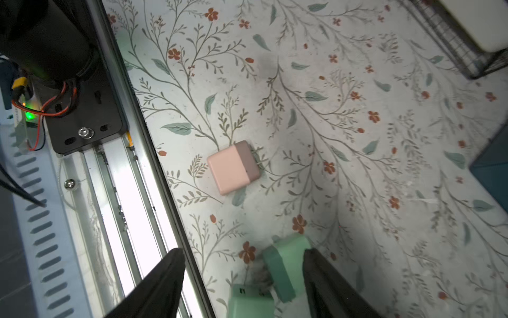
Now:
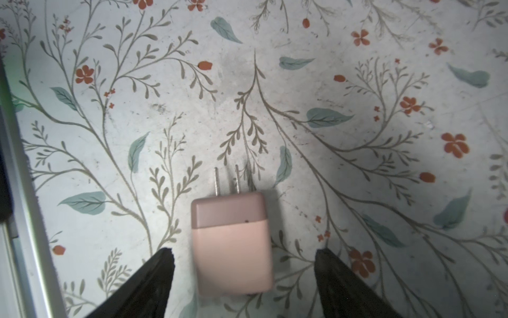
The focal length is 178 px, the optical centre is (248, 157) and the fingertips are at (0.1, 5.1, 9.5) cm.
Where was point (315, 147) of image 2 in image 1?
[308, 111]
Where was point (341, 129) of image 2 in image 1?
[321, 103]
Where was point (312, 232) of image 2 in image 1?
[306, 151]
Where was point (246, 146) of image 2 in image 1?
[273, 107]
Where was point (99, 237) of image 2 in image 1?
[187, 147]
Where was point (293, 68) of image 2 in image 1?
[298, 69]
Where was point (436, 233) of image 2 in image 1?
[363, 156]
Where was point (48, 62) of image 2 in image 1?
[148, 42]
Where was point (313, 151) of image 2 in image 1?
[307, 112]
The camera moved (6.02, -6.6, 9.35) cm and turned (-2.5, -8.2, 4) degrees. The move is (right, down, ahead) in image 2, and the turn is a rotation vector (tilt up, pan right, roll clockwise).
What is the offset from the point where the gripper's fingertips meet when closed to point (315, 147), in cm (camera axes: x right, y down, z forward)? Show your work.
In image 1: (308, 111)
Lens distortion: small, but non-square pixels can throw off triangulation
Depth by eye ≈ 12.3 cm
Right of the camera = (x - centre x) * depth / focal length = (315 - 248) * 12.3 / 178 = 4.6 cm
Down from the camera = (y - centre y) * depth / focal length = (147 - 157) * 12.3 / 178 = -0.7 cm
Offset = (right, down, depth) - fingertips = (4.6, -0.7, 12.3) - (0.1, 5.1, 9.5) = (4.5, -5.8, 2.8) cm
Between the fingers? no
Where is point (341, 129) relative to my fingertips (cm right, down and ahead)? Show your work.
In image 1: (321, 103)
Lens distortion: small, but non-square pixels can throw off triangulation
Depth by eye ≈ 12.5 cm
Right of the camera ≈ 6.5 cm
Down from the camera ≈ -1.8 cm
Offset = (right, down, depth) - fingertips = (6.5, -1.8, 12.5) - (0.1, 5.1, 9.5) = (6.4, -6.9, 3.0) cm
Between the fingers? no
